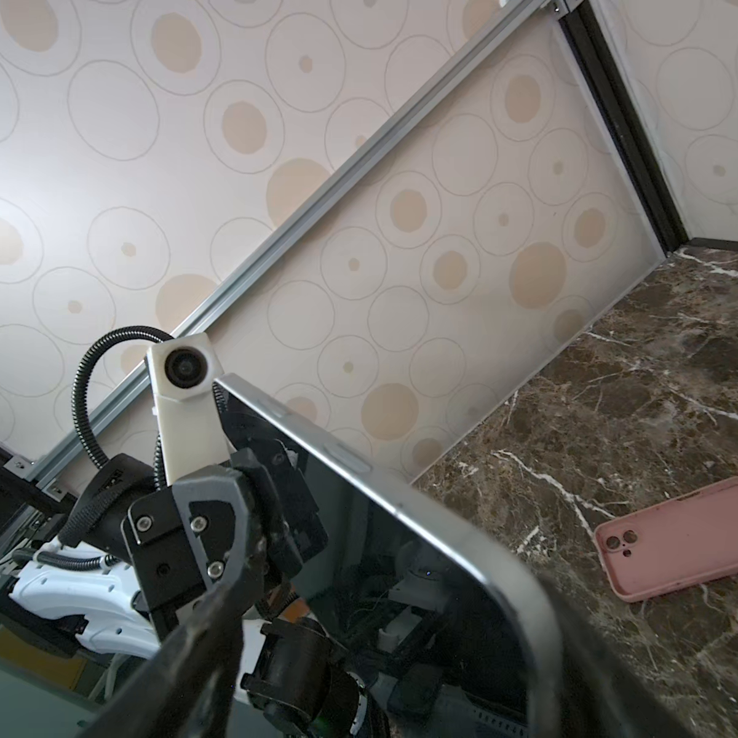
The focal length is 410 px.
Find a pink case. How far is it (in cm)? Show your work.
Location: (713, 534)
Edges: (682, 498), (709, 580)
Size in pixels = sqrt((709 - 682)**2 + (580 - 498)**2) = 86 px
Actual size ~ 7.5 cm
Distance from the camera = focal length * actual size / size in pixels = 410 * 7.5 / 86 = 35.8 cm
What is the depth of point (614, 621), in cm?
38.3
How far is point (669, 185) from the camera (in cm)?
66.0
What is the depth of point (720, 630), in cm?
33.0
